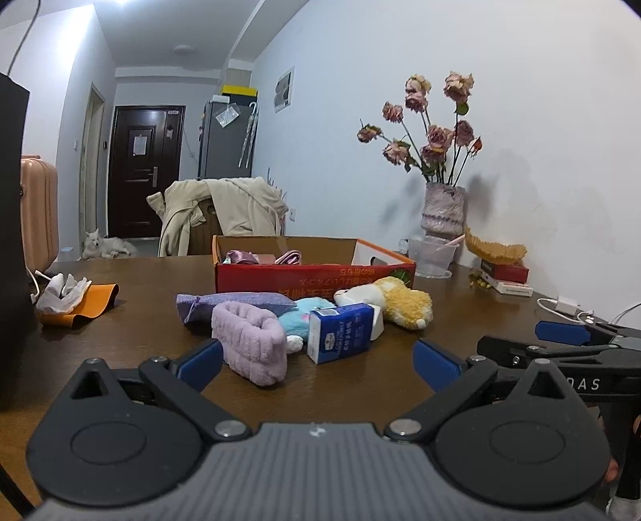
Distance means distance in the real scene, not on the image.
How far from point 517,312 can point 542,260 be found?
264mm

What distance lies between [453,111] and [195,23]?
3.067 m

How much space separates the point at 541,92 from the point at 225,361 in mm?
947

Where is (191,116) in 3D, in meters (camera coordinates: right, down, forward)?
(-1.983, -2.341, 3.921)

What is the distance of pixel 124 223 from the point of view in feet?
12.707

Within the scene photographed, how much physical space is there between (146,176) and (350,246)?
4.407 m

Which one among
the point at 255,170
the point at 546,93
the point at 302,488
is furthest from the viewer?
the point at 255,170

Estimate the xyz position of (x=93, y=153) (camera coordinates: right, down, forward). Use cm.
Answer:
(-296.1, -149.6, 286.7)

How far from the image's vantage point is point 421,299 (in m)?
0.389

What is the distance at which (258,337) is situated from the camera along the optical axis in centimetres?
24.8

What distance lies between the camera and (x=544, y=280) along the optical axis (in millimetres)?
624

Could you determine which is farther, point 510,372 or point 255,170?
point 255,170

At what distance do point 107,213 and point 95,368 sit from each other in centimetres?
491.3

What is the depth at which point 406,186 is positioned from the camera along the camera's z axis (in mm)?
1100

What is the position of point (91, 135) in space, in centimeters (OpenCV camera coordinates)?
(-298.0, -173.4, 278.1)

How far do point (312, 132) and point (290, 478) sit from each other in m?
1.964

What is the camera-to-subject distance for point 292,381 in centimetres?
27.2

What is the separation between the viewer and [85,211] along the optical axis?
9.697 ft

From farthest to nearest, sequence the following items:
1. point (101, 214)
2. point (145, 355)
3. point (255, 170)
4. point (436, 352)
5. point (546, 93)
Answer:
1. point (101, 214)
2. point (255, 170)
3. point (546, 93)
4. point (145, 355)
5. point (436, 352)

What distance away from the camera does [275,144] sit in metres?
2.391

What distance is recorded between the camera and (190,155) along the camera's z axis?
4120 millimetres

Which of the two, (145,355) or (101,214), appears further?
(101,214)

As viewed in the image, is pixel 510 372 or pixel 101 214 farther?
pixel 101 214
